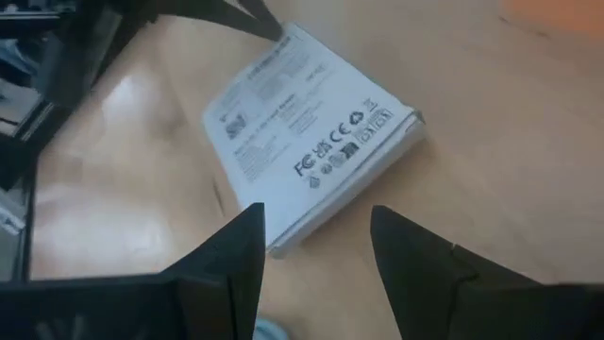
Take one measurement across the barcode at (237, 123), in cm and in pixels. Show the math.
Actual size ≈ 1.4 cm
Endpoints: (227, 134), (244, 118)
Size in pixels = √((244 - 227)² + (134 - 118)²) = 23 px
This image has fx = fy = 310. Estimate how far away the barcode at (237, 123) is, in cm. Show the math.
Distance = focal length · actual size / size in pixels = 310 · 1.4 / 23 = 18.9 cm
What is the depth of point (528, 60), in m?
0.117
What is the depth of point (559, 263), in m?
0.094
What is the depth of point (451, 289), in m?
0.059
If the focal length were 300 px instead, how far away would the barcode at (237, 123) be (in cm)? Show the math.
Distance = focal length · actual size / size in pixels = 300 · 1.4 / 23 = 18.3 cm
